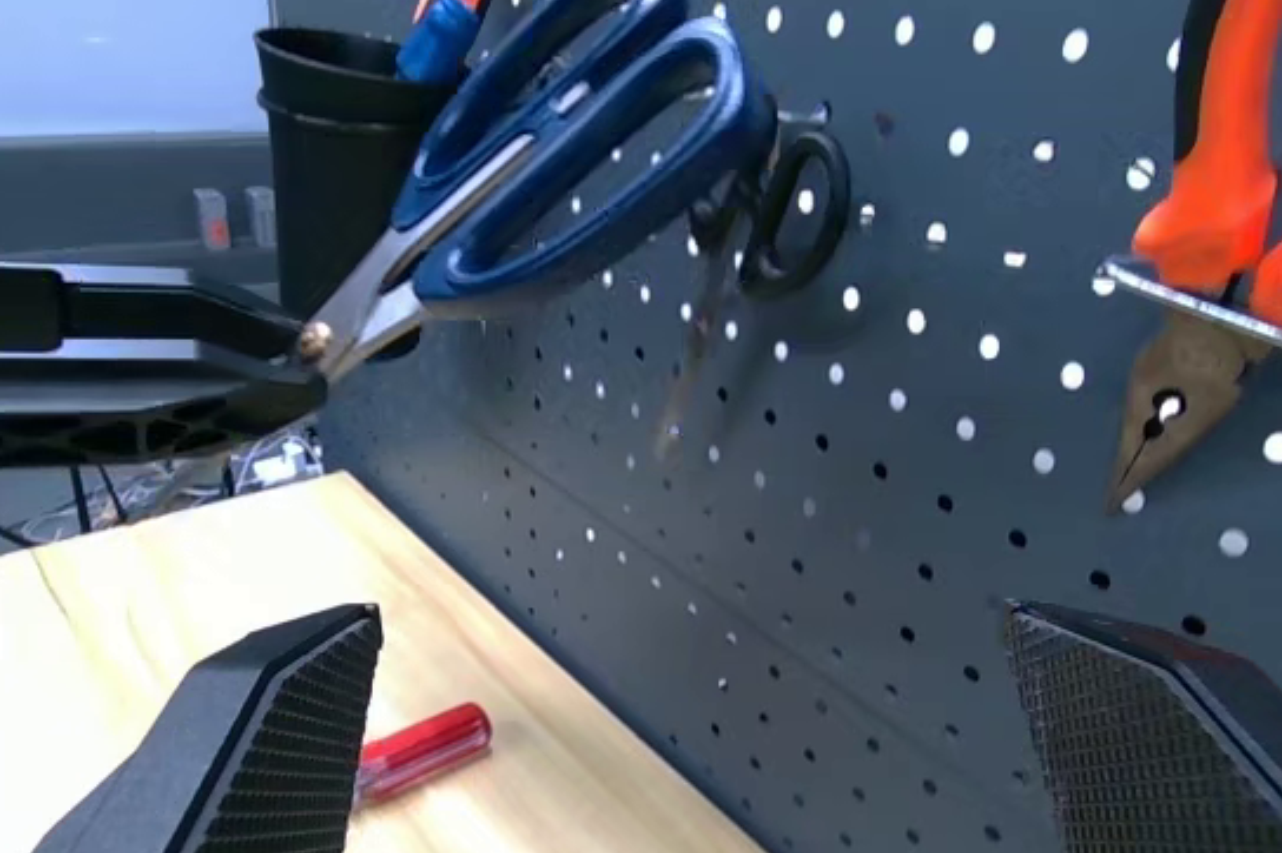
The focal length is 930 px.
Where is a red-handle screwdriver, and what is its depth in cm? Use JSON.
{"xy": [423, 745], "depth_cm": 40.9}
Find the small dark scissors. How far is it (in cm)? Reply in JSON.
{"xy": [762, 217], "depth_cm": 26.8}
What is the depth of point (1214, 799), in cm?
7.0
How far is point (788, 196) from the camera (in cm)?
26.4
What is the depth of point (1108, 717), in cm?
8.5
